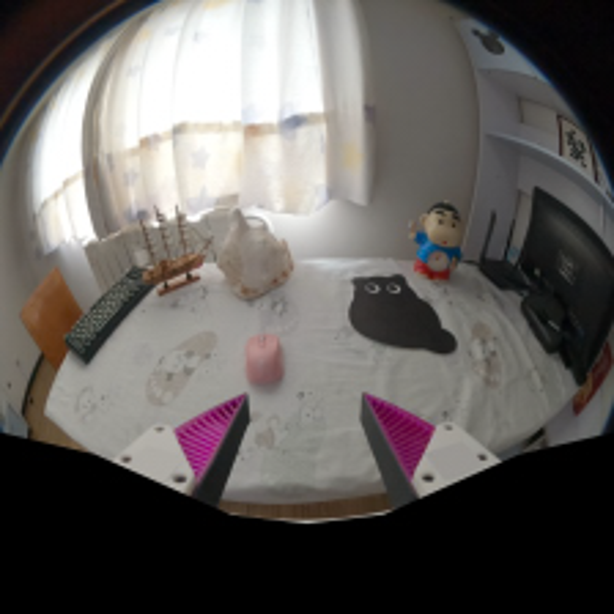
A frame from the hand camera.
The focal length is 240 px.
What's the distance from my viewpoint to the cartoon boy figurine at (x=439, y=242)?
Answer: Close to 54.5 centimeters.
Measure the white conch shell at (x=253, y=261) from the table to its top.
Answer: It stands 15.9 centimeters high.
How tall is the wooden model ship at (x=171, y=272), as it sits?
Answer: I'd say 9.2 centimeters.
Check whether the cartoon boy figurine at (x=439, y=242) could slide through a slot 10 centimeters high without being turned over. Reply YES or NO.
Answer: NO
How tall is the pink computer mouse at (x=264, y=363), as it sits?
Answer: It stands 3.4 centimeters high.
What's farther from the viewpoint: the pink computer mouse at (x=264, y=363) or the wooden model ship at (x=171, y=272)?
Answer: That would be the wooden model ship.
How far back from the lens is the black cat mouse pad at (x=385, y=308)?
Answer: Roughly 53.5 centimeters.
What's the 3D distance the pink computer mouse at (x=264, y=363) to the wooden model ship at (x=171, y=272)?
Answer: I'd say 37.6 centimeters.
